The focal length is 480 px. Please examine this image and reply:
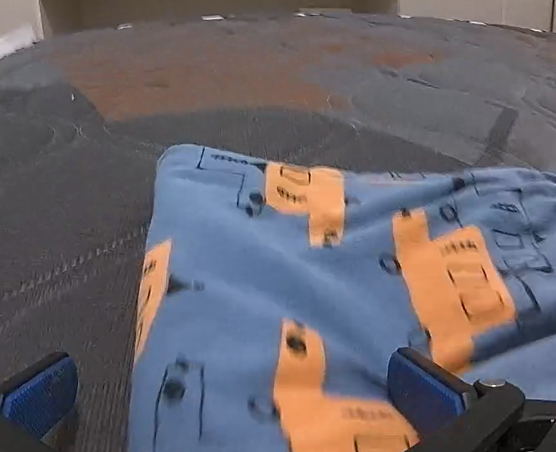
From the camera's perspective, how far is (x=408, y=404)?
4.94 inches

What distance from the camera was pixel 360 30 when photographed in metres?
0.948

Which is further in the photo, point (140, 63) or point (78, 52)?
point (78, 52)

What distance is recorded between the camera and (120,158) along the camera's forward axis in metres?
0.354

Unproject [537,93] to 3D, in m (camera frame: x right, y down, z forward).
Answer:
(0.347, -0.175, 0.560)

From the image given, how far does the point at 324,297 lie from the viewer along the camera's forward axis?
16.3 centimetres

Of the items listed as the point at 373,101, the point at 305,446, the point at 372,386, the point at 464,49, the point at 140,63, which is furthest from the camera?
the point at 464,49

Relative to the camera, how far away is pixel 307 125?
1.348 ft

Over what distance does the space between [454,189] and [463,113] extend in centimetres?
28.5

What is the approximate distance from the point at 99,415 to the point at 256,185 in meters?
0.122

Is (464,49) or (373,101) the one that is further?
(464,49)

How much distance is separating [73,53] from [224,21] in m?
0.398

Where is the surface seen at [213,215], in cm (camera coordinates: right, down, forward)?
(-2.5, -0.4, 19.1)

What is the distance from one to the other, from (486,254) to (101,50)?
829mm

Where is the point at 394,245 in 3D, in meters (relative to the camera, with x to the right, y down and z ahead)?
(0.047, 0.008, 0.190)

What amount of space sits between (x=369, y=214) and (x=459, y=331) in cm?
6.8

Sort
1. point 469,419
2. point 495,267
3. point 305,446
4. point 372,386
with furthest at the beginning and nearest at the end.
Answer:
point 495,267
point 372,386
point 305,446
point 469,419

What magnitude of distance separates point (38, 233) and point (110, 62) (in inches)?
21.07

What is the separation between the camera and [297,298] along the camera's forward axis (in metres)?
0.162

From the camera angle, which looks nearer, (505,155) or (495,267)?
(495,267)

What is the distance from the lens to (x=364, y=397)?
137 millimetres

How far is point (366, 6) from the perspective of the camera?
78.54 inches

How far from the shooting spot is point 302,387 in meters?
0.133
